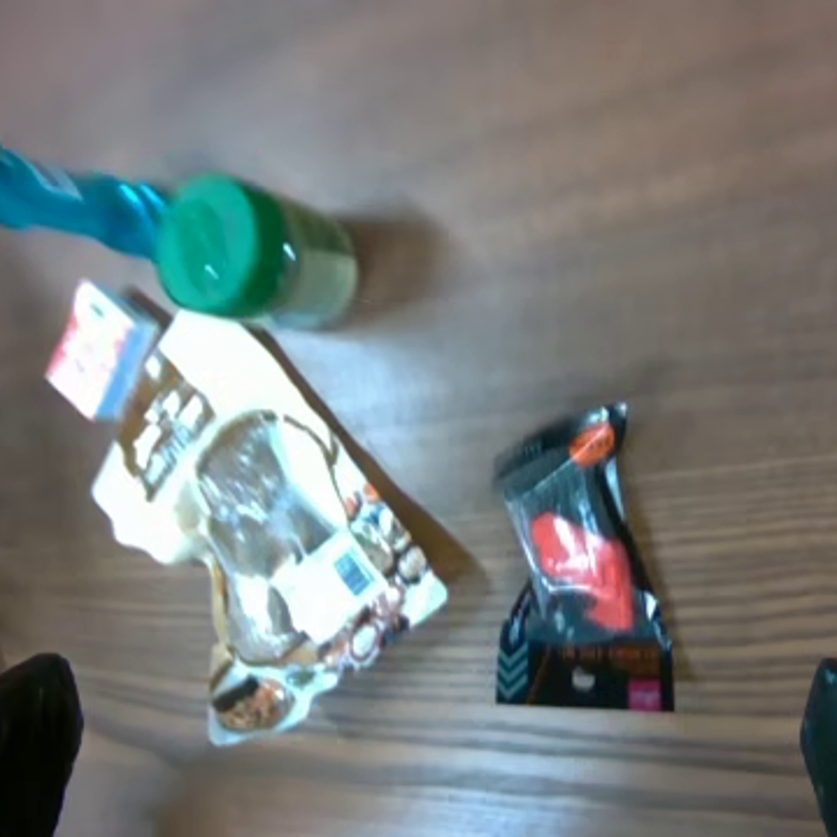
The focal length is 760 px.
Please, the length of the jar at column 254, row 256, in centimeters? It's 9.6 centimeters long.
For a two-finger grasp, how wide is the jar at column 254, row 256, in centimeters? Around 5.9 centimeters, I'd say.
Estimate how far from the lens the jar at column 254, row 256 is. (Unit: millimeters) I'd say 332 millimeters.
